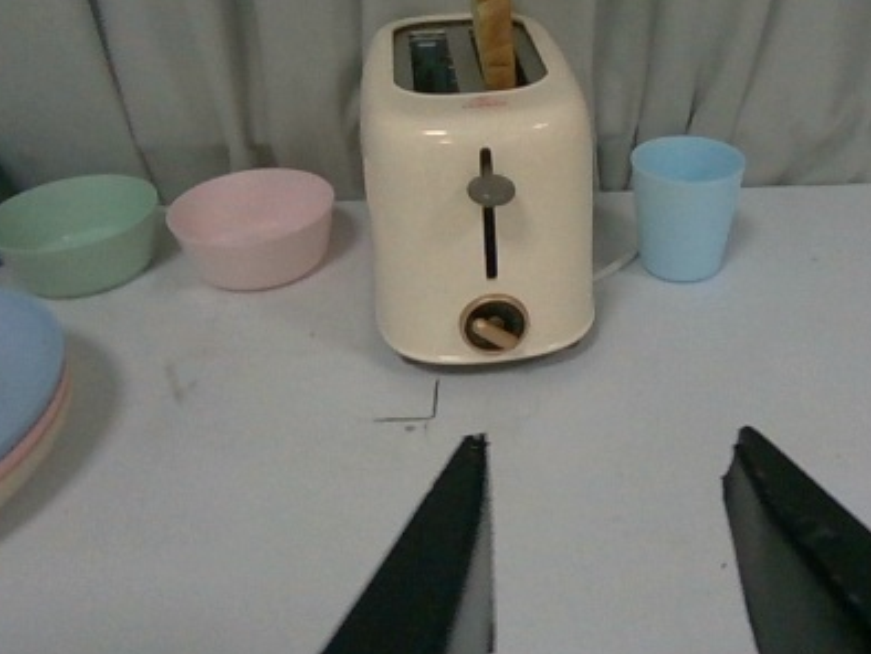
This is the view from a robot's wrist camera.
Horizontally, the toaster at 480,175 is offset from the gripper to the left.
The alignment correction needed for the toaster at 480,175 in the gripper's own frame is 1.9 centimeters to the left and 12.7 centimeters down.
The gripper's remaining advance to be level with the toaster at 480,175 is 34.4 centimeters.
